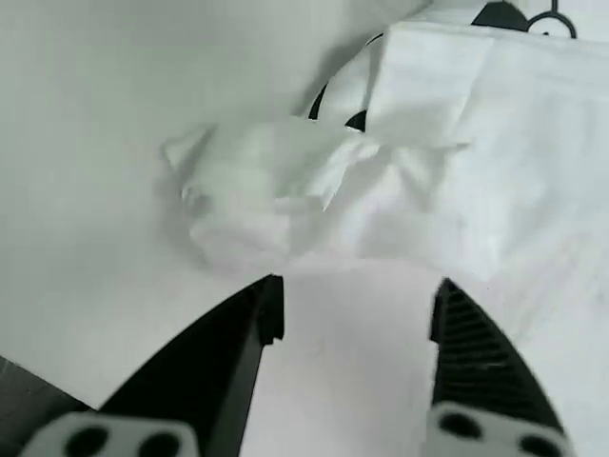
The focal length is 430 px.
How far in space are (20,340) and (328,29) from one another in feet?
0.90

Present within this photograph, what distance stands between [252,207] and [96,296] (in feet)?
0.41

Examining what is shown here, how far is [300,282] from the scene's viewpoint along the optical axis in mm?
255

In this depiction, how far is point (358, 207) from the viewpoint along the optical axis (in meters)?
0.23

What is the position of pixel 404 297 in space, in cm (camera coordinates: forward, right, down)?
(25.1, 5.9, 4.1)

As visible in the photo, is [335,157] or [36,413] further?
[36,413]

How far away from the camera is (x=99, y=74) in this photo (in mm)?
247

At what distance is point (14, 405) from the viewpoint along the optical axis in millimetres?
294

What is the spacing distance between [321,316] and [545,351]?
0.425 feet

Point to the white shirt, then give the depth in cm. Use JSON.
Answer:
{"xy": [428, 190], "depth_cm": 23.2}

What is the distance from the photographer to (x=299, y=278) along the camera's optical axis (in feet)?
0.83

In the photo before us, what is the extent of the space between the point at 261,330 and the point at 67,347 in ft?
0.73

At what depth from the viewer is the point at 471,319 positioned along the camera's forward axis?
11.0 centimetres

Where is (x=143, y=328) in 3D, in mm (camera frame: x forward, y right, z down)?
(273, -102, 64)

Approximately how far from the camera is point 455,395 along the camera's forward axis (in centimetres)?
8.3

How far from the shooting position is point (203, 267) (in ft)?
0.86
